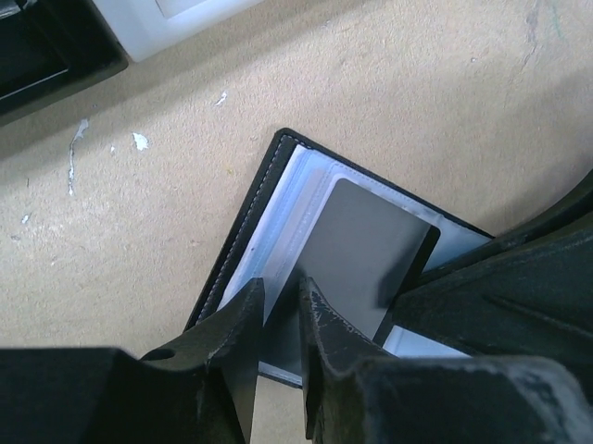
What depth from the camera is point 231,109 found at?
149 millimetres

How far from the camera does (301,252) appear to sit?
157 millimetres

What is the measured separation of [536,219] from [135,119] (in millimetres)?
171

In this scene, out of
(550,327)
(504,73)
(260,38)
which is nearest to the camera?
(550,327)

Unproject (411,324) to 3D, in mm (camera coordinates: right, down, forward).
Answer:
(46, 41, 149)

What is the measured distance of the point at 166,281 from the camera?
0.15 meters

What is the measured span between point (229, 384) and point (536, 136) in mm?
187

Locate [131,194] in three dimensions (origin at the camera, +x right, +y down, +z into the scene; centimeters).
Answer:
(-6.9, -1.2, 14.5)

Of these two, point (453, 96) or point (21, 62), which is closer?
point (21, 62)

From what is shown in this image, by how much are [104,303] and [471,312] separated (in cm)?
14.8

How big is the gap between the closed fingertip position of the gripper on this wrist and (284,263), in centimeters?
1.2

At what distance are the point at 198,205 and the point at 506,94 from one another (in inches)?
6.04

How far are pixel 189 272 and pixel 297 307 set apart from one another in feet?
0.16

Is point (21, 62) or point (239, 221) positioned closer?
point (21, 62)

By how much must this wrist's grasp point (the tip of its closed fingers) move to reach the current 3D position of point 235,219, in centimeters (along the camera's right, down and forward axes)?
(-2.0, -2.7, 0.6)

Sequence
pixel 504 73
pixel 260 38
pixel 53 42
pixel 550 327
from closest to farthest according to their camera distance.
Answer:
pixel 53 42
pixel 550 327
pixel 260 38
pixel 504 73

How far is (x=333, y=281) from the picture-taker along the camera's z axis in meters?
0.16

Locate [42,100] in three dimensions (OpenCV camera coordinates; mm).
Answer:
(-81, -39, 111)

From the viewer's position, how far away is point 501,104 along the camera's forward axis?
0.565 ft

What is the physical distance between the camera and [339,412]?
1.92 inches

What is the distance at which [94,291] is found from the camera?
0.481ft

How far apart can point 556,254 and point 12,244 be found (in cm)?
20.1

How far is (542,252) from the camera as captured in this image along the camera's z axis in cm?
12.4

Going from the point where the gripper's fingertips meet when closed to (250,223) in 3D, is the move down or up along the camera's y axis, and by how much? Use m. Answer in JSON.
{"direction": "up", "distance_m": 0.026}

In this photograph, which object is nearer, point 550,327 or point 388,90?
point 550,327

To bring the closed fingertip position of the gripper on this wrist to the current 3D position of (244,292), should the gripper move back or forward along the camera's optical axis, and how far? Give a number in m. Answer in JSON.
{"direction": "back", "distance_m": 0.027}

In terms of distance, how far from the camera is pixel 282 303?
15.9 centimetres
